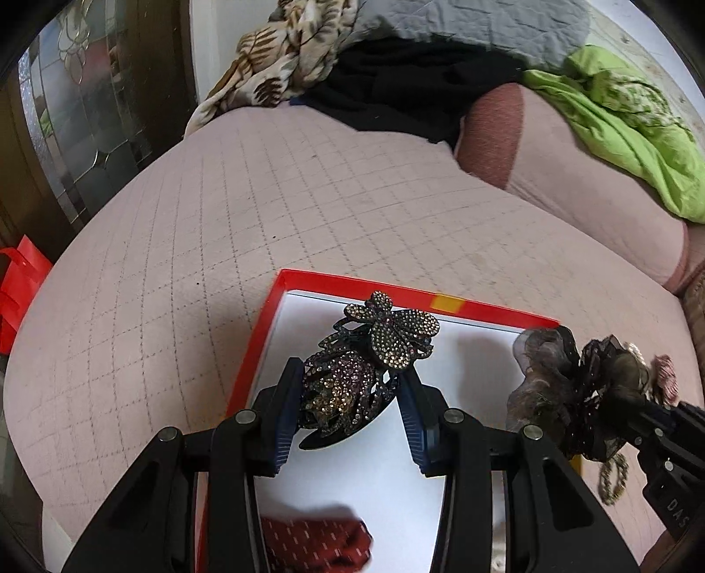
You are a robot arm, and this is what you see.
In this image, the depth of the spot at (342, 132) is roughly 41.5 cm.
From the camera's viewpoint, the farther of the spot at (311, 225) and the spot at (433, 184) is the spot at (433, 184).
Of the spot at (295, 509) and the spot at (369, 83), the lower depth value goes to the spot at (295, 509).
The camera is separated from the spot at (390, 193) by 33.6 cm.
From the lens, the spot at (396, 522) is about 12.7 cm away.
